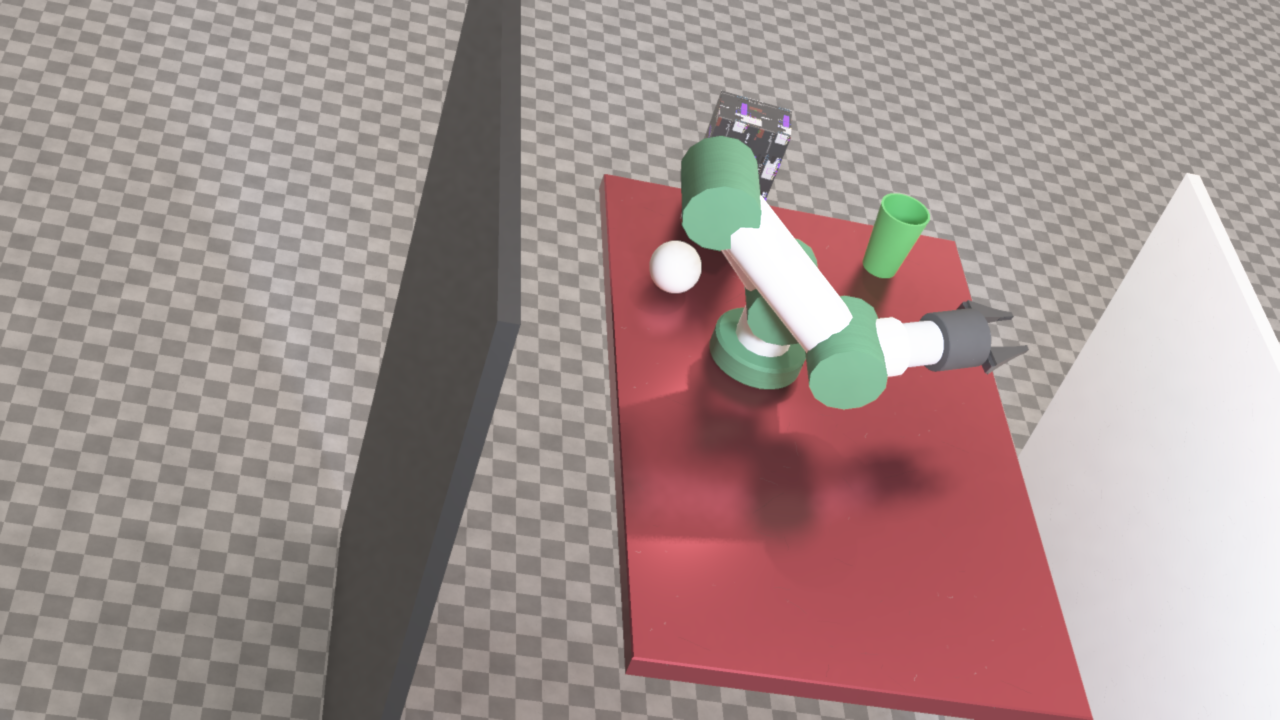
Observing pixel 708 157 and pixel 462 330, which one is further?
pixel 708 157

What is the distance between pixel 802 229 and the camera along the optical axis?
2447 millimetres

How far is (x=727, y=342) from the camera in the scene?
216.4cm

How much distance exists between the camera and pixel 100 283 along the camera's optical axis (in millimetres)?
3179

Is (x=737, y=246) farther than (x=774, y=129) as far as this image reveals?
No

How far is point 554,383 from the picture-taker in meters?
3.313

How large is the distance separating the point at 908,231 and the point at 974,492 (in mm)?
397

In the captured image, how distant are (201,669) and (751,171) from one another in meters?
1.210

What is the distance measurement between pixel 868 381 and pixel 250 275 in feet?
5.327

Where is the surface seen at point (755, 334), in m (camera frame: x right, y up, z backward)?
(0.140, 0.031, -2.121)

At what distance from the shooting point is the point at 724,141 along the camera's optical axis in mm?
2039

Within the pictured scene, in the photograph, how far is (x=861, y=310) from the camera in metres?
2.066

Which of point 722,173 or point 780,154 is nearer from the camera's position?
point 722,173

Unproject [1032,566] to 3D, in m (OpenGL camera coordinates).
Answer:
(0.463, -0.244, -2.069)

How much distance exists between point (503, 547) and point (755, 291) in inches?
40.84

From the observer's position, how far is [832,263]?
7.896 ft

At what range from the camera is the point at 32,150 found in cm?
339.5
